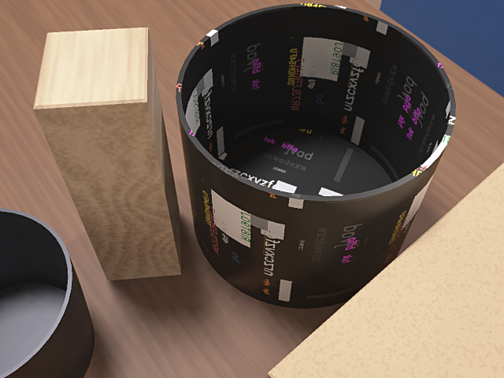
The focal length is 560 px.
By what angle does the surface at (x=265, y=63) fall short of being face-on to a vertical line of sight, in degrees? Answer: 90 deg
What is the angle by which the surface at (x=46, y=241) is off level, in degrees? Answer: 87 deg
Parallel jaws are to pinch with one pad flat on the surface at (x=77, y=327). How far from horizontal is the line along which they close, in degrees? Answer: 4 deg
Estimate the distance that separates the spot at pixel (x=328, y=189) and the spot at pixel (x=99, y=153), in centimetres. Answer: 14 centimeters
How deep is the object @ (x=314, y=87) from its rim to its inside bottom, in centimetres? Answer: 8 centimeters
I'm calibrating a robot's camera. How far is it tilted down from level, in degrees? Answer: 54 deg
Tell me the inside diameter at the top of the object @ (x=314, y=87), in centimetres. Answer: 11 centimeters
